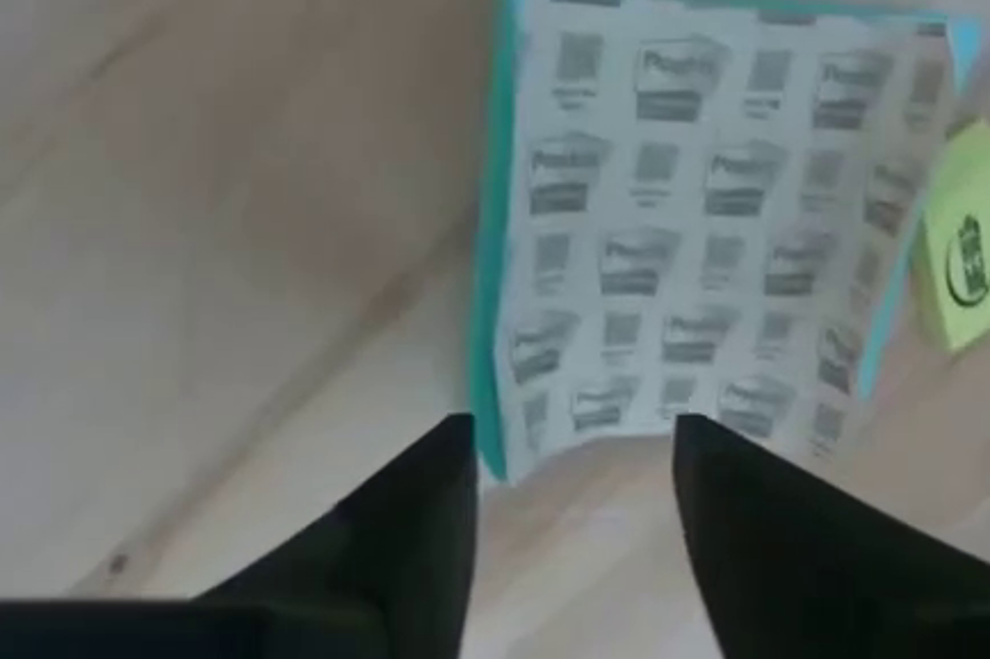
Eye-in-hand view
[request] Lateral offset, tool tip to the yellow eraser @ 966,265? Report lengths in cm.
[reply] 8.1 centimeters right
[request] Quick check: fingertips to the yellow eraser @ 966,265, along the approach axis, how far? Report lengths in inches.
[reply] 1.8 inches
